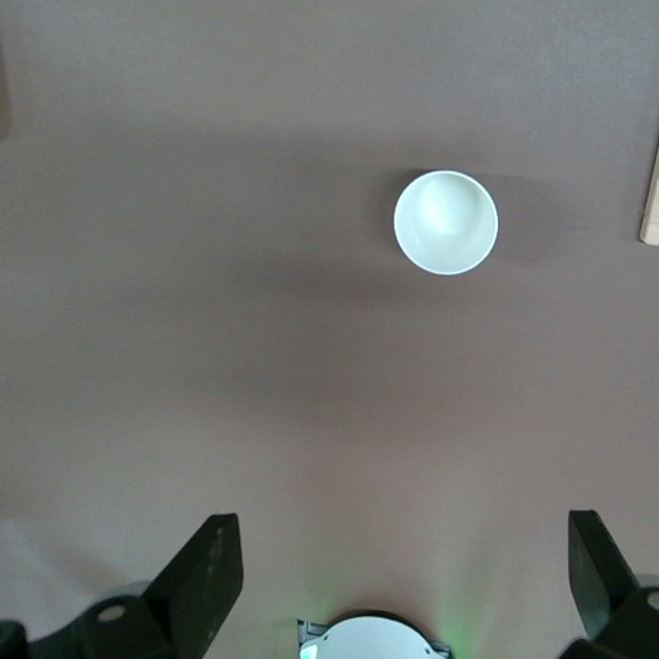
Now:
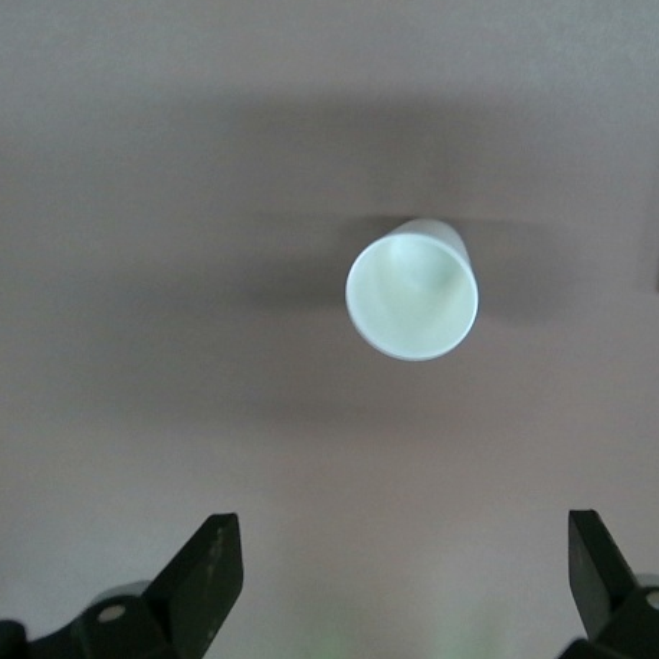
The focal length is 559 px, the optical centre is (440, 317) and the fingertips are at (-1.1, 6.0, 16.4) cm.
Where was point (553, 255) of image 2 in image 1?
[553, 207]
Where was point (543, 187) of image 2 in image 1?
[547, 151]
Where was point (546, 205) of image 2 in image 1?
[549, 165]
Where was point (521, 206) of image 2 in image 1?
[529, 166]
